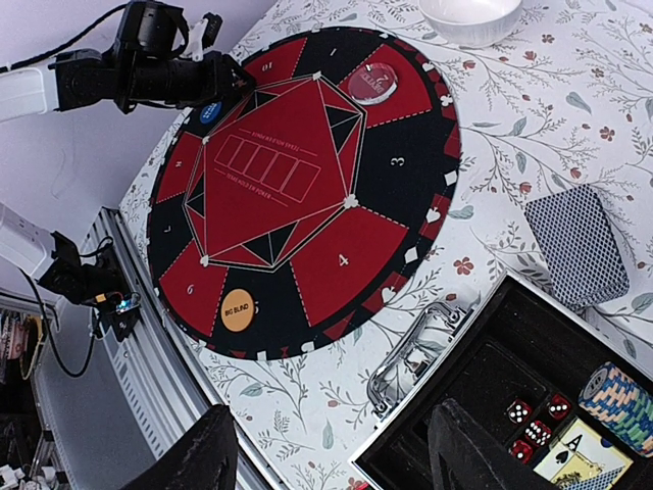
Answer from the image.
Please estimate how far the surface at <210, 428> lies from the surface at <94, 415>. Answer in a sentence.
distance from the surface at <210, 428> to the surface at <94, 415> is roughly 61.7 centimeters
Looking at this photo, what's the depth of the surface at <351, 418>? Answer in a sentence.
The estimated depth of the surface at <351, 418> from the camera is 29.2 centimeters.
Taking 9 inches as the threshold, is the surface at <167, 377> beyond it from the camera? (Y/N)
Y
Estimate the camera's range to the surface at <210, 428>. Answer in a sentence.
The depth of the surface at <210, 428> is 7.8 centimeters.
